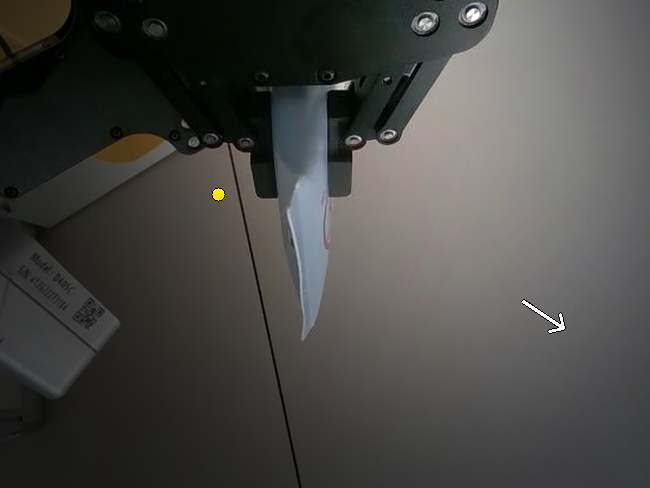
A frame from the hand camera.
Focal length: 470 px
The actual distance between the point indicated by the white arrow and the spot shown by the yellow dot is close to 19 inches.
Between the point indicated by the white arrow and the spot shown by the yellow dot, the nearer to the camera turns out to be the point indicated by the white arrow.
